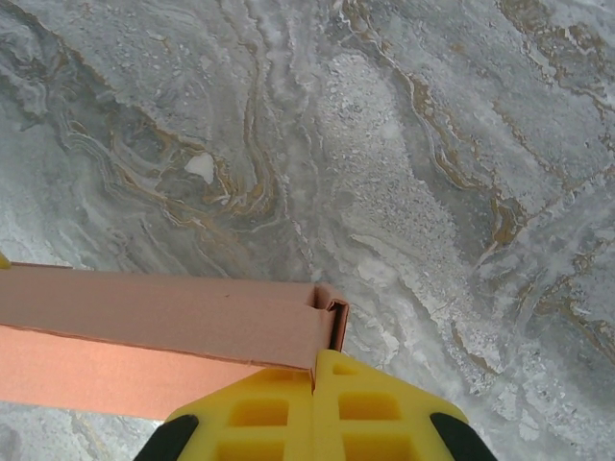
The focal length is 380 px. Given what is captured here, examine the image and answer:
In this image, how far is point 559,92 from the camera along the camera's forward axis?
0.798 feet

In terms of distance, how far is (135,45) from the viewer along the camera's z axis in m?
0.267

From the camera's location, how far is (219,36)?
26.4 cm

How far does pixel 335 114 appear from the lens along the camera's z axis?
251 millimetres

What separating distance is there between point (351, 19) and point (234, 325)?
24.4 cm

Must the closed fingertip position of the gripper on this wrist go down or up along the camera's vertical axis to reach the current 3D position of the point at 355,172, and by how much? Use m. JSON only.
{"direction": "up", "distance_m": 0.074}

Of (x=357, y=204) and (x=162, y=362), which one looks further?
(x=357, y=204)

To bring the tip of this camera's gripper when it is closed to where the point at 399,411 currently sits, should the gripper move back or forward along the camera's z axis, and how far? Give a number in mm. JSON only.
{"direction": "back", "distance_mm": 27}

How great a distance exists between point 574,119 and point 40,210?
0.360 meters

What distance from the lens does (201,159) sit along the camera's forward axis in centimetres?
25.2

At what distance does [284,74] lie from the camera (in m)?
0.257

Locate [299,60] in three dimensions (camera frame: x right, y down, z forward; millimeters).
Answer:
(-7, -117, 258)

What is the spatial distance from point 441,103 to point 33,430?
33.6 cm

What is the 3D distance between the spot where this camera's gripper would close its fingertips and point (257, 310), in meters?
0.022

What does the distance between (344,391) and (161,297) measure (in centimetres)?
6.0

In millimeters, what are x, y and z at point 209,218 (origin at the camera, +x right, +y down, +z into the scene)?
(-65, -8, 246)

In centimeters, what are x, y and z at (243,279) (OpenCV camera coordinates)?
(-4.0, 3.0, 23.3)

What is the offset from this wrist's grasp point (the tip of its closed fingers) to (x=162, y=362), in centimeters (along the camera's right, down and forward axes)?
(-4.0, 0.0, 0.6)

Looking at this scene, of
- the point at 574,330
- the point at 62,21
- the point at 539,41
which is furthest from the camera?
the point at 62,21

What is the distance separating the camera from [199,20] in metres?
0.267

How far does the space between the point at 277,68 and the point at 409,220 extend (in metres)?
0.137

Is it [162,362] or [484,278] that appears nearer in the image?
[162,362]

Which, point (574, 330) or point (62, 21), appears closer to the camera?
point (574, 330)

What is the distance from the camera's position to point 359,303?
0.233m

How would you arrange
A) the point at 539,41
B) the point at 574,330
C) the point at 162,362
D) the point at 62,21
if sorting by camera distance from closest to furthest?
1. the point at 162,362
2. the point at 574,330
3. the point at 539,41
4. the point at 62,21

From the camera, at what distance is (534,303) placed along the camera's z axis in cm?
22.6

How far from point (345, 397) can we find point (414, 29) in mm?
260
